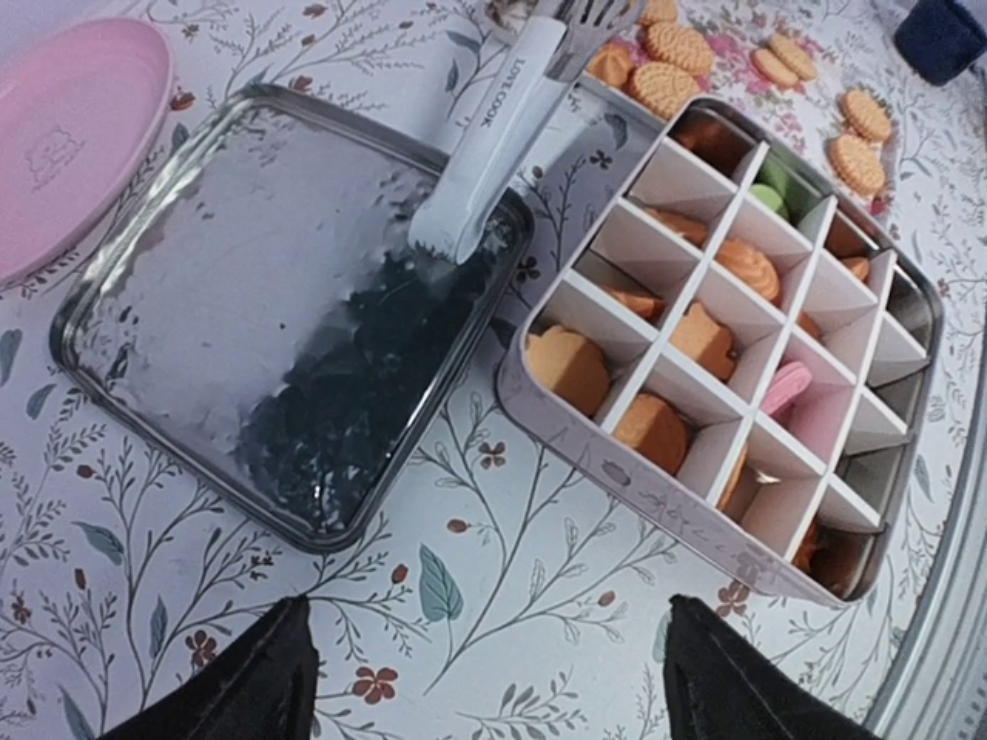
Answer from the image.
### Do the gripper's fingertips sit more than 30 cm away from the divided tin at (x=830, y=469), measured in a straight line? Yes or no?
No

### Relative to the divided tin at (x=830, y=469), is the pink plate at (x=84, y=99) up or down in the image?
Up

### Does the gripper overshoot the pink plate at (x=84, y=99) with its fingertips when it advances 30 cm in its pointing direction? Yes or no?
Yes

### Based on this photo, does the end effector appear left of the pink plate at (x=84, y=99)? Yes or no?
No

